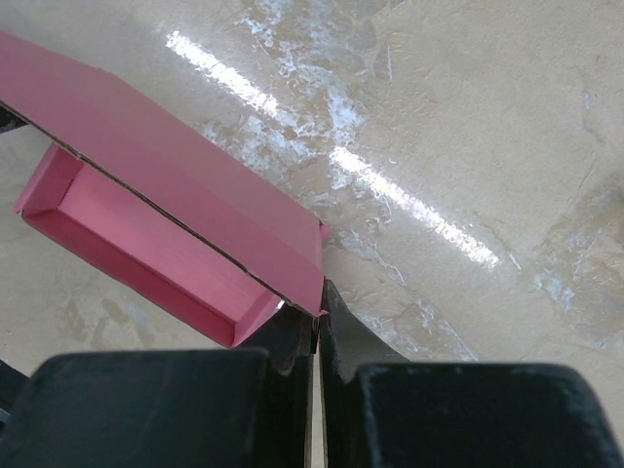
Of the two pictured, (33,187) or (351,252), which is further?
(351,252)

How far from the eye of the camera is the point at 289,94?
21.8 centimetres

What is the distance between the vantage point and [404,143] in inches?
8.64

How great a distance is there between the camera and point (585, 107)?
216mm

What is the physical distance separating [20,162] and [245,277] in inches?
5.94

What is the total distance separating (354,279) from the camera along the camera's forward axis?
0.23 m

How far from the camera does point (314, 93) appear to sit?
8.57 inches

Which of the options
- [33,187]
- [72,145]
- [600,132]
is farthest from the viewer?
[600,132]

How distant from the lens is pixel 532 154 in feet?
0.72

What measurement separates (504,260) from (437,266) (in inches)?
1.56

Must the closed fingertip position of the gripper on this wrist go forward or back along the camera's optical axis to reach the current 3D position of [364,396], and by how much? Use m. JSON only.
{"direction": "back", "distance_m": 0.117}

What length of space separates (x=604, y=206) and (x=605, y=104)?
0.189 feet

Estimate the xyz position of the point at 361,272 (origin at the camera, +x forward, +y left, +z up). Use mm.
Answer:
(226, -24, -19)

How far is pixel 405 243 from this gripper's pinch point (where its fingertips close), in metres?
0.09

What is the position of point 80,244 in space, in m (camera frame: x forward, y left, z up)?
(0.195, 0.123, -0.002)

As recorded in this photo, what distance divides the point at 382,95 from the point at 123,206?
0.507 ft

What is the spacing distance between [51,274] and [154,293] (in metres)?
0.08

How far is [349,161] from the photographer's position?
0.22 metres

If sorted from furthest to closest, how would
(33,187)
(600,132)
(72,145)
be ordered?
(600,132) → (33,187) → (72,145)

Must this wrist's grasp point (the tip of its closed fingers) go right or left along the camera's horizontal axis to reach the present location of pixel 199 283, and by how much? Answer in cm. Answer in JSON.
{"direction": "left", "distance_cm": 6.6}

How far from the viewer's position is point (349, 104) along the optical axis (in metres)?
0.22

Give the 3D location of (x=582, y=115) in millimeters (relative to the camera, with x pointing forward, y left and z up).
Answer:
(216, -150, 71)

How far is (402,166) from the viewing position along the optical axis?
220 millimetres

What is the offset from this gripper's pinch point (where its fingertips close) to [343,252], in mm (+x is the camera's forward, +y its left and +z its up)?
(76, -15, 11)

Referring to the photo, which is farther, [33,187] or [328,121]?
[328,121]

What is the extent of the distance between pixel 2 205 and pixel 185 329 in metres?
0.13

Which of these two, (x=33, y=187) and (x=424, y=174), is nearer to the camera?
(x=33, y=187)
